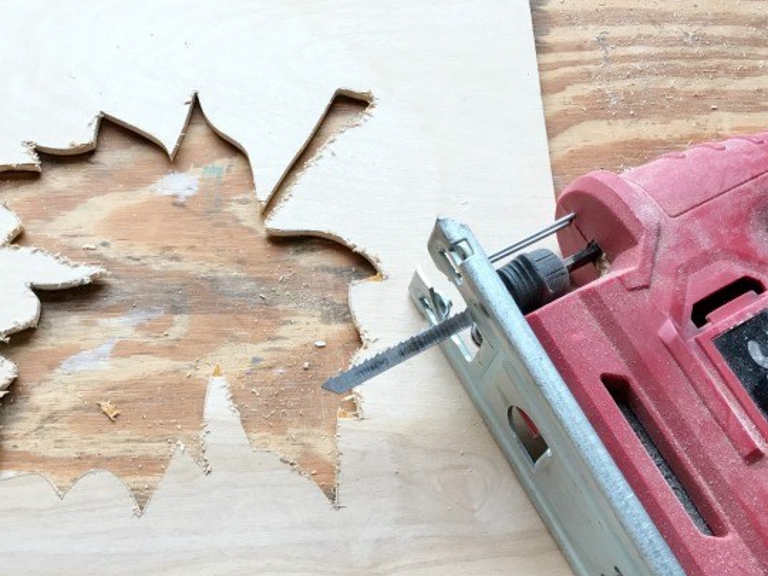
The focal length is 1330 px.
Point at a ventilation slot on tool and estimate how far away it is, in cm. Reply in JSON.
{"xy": [654, 452], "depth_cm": 37.7}
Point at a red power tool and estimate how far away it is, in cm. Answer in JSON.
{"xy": [711, 410], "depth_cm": 37.1}
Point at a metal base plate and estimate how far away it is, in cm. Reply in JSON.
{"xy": [582, 497], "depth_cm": 37.2}
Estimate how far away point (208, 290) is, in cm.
42.4
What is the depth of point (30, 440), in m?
0.401
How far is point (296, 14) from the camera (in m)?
0.451
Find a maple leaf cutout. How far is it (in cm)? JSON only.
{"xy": [171, 313], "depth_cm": 42.0}
